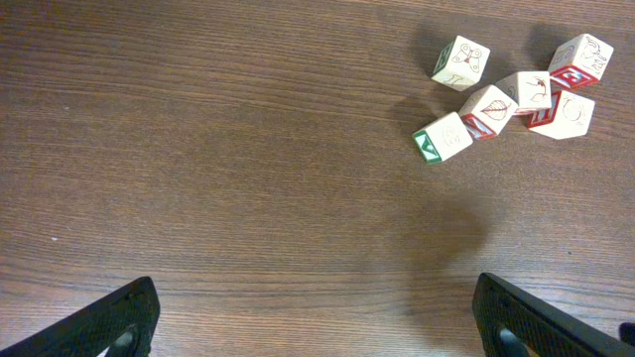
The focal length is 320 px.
From the camera's view, to sweep the pale cube at x=563, y=122 away from the gripper, do you sweep to the right? yes
Which direction, right or left, is a sideways-moving arm going if it passes over the pale cube at x=563, y=122 before the green-faced cube at x=444, y=138? left
Were the green-faced cube at x=444, y=138 exchanged with an item placed at the very middle of the picture, in which direction, left or right, would the item be carried? right
